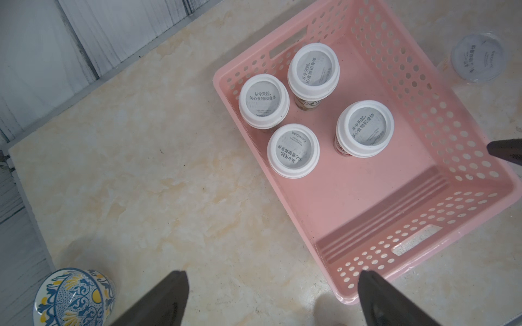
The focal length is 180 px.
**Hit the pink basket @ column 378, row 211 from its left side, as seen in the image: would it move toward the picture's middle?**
no

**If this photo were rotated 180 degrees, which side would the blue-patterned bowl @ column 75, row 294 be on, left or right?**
right

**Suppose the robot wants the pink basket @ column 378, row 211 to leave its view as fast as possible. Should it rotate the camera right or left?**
left

